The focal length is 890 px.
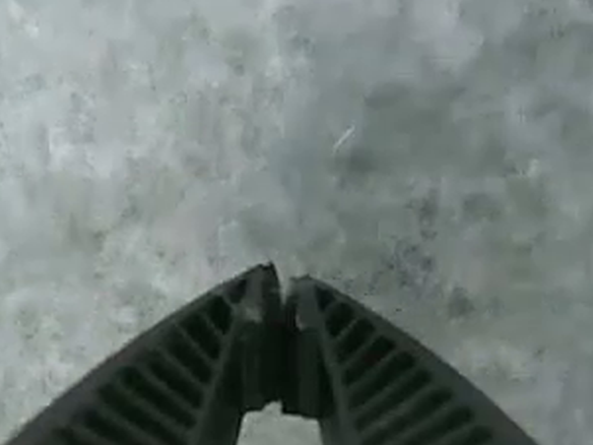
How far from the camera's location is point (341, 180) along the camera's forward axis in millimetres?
154

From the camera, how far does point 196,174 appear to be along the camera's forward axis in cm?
15.6

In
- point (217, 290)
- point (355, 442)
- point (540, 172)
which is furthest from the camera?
point (540, 172)

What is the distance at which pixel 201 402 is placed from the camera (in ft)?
0.348

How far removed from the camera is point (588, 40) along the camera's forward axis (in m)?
0.151

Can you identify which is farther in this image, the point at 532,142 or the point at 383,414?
the point at 532,142

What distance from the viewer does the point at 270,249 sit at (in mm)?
155

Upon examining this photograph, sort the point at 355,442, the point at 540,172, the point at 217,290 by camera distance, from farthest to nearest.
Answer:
the point at 540,172, the point at 217,290, the point at 355,442

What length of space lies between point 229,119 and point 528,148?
53 mm

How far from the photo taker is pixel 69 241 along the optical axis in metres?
0.158

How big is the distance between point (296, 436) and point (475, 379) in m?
0.032

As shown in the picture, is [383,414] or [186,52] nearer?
[383,414]

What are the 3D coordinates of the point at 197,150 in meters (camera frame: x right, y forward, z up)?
(-0.017, 0.156, 0.013)

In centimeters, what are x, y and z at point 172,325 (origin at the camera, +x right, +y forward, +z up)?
(-1.6, 11.5, -1.3)

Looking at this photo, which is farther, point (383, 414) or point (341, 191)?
point (341, 191)

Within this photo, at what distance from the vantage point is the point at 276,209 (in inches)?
6.10

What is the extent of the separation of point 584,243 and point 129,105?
0.272ft

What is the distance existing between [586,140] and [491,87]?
1.9 cm

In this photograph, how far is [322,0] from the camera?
155mm

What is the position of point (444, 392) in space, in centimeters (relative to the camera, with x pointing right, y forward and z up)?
(1.7, 10.4, -2.0)

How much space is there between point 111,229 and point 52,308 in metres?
0.017

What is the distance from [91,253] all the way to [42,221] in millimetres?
10

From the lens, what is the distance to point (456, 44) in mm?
153
